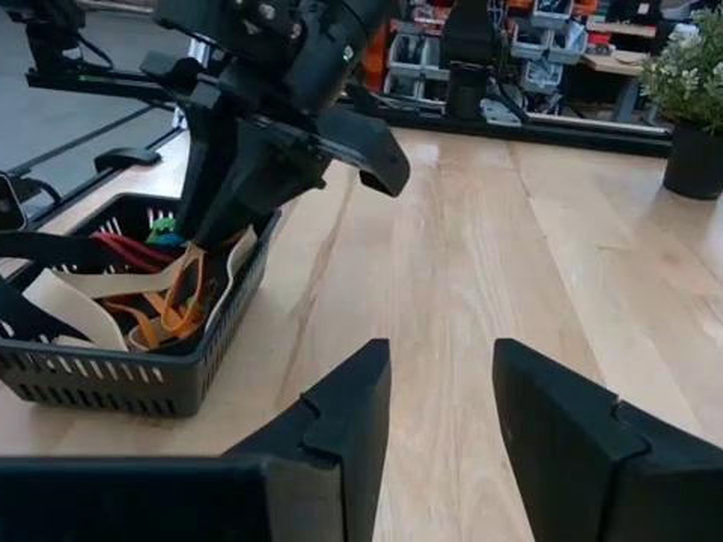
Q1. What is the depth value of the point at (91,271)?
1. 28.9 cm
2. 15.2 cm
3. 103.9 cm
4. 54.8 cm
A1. 1.

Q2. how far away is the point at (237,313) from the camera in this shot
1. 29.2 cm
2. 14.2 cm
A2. 1.

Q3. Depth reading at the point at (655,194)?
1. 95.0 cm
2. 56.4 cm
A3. 2.

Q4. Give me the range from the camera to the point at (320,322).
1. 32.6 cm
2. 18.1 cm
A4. 1.

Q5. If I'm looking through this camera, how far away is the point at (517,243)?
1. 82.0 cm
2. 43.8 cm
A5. 2.

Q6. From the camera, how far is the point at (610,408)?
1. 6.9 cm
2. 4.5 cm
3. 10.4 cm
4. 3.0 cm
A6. 1.

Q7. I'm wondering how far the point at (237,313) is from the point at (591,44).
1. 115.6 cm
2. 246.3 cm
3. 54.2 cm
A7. 2.

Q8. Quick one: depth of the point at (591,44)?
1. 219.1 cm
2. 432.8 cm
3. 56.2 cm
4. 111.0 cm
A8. 1.

